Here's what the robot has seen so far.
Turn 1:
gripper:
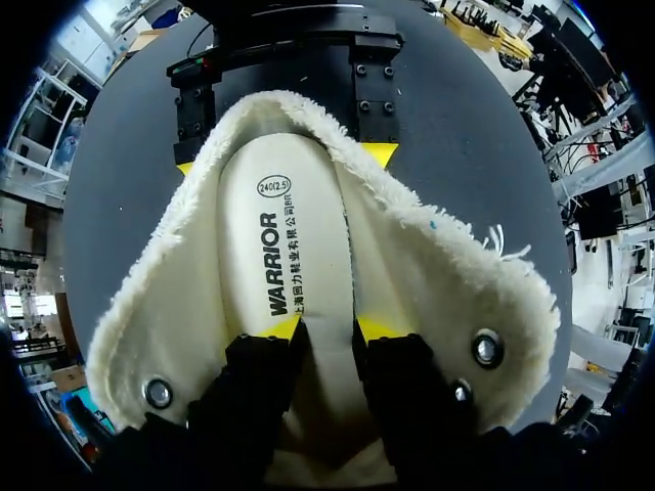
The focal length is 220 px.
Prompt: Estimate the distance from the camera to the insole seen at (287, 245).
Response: About 10.3 cm

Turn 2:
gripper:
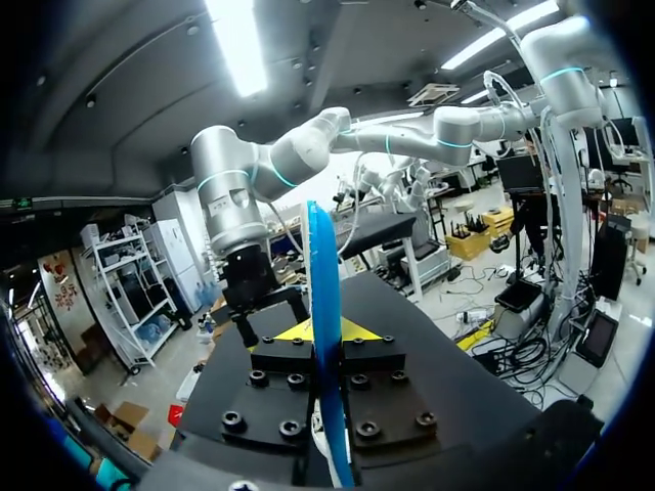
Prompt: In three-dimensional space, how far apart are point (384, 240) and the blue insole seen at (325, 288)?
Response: About 149.1 cm

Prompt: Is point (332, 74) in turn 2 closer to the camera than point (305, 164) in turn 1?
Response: No

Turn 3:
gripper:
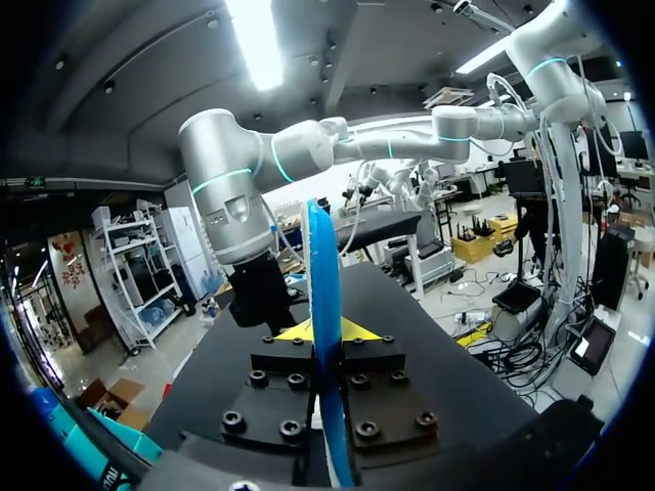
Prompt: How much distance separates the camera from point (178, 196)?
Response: About 409.8 cm

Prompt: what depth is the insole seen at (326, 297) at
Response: About 8.6 cm

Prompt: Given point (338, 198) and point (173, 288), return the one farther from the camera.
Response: Point (338, 198)

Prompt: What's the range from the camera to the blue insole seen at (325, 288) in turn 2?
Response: About 8.6 cm

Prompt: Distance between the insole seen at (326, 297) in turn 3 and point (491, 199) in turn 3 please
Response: About 606.2 cm

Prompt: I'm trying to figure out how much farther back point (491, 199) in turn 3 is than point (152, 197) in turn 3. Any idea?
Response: About 62.4 cm

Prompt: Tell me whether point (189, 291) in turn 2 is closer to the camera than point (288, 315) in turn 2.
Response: No

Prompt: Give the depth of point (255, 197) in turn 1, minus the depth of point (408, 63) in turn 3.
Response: -291.0 cm

